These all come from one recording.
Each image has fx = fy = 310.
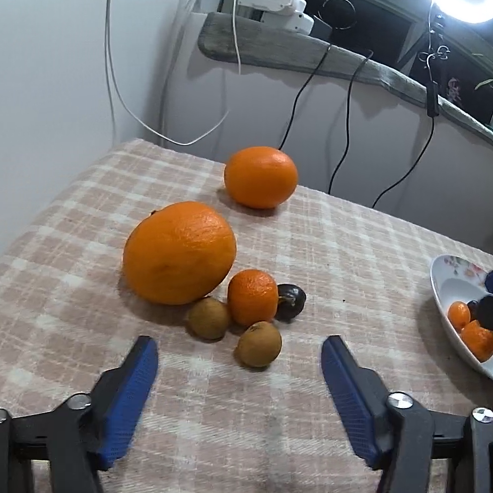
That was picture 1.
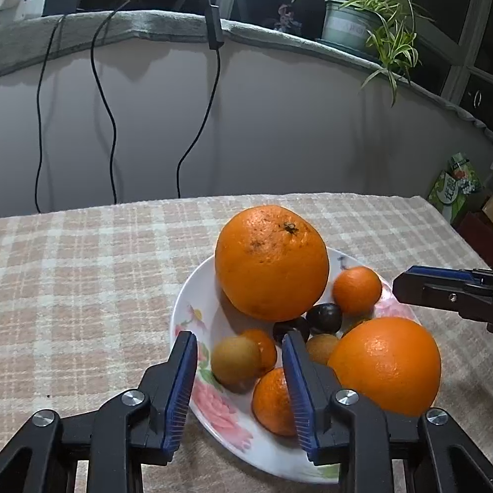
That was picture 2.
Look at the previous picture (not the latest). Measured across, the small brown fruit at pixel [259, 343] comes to 30 mm.
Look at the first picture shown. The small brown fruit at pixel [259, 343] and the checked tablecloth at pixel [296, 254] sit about 121 mm from each other.
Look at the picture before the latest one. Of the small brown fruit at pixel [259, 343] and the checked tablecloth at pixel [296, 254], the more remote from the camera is the checked tablecloth.
